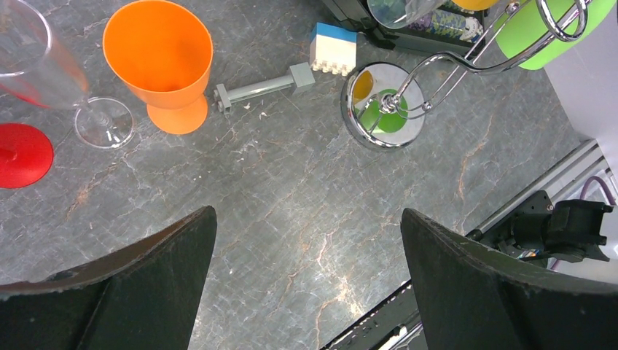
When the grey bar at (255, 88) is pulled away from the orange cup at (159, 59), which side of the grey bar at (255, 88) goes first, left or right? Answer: right
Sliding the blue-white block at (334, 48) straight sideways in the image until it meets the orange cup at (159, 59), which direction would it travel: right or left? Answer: left
